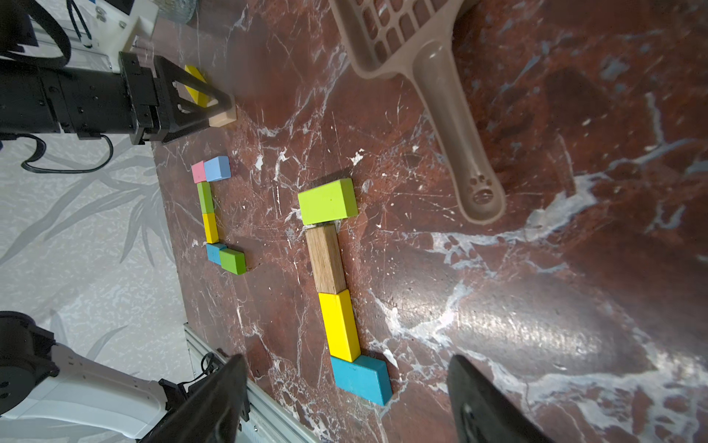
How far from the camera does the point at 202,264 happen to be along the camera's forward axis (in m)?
0.53

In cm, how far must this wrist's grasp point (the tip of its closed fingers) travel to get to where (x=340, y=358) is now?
16.3

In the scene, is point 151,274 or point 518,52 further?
point 151,274

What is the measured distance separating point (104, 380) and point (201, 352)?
326mm

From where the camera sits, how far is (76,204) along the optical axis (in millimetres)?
605

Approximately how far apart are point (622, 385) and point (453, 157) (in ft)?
0.43

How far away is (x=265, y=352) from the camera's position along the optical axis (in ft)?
1.28

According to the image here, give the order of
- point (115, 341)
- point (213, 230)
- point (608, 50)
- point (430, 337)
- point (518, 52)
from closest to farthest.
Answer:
point (608, 50) < point (518, 52) < point (430, 337) < point (213, 230) < point (115, 341)

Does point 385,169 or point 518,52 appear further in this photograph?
point 385,169

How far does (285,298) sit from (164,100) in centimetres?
24.4

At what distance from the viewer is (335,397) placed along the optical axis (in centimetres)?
28.0

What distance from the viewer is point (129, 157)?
0.68m

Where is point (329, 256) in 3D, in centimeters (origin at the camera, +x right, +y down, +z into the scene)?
(-1.5, 2.9, 22.7)

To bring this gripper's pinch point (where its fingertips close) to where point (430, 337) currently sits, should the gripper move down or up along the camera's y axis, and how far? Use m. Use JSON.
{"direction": "down", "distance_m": 0.029}

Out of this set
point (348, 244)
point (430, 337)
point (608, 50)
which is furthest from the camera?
point (348, 244)

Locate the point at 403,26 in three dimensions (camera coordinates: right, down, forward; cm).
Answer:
(3.7, -11.8, 16.1)

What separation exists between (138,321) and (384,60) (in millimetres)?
863

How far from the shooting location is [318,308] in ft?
0.90

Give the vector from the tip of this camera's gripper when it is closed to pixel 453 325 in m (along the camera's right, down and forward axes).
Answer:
(0.074, 0.016, 0.077)

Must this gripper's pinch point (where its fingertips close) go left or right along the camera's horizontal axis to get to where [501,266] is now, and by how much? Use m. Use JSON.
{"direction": "right", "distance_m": 0.091}

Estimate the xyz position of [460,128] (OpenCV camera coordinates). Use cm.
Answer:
(6.1, -4.7, 13.3)

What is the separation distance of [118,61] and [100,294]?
63.4 cm

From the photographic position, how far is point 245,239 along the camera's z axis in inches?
14.59

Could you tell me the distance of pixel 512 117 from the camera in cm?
13.1

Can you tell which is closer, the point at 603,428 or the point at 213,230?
the point at 603,428

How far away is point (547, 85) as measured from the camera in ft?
0.40
